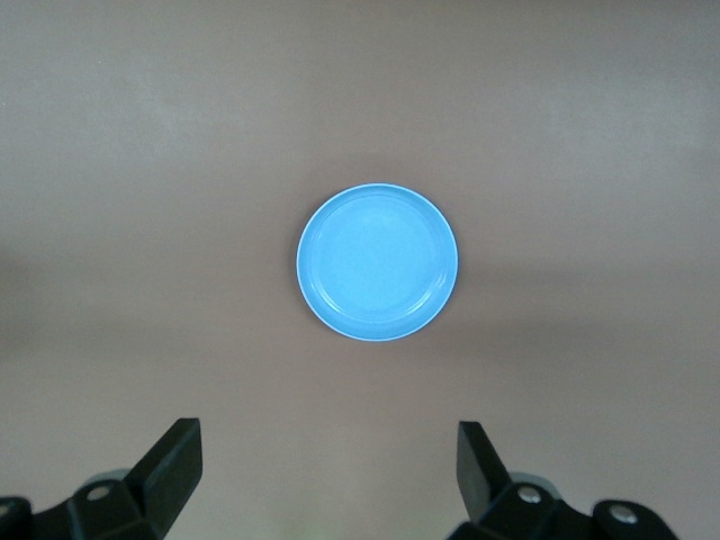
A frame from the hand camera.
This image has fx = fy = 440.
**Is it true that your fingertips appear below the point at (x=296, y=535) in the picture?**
No

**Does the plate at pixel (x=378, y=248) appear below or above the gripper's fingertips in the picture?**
Above

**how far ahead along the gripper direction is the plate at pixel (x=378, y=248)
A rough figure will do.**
39 cm

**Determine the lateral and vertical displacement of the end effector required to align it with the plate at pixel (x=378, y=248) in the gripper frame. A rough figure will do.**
Right by 3 cm; up by 4 cm

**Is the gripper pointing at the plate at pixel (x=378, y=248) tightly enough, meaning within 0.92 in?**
No

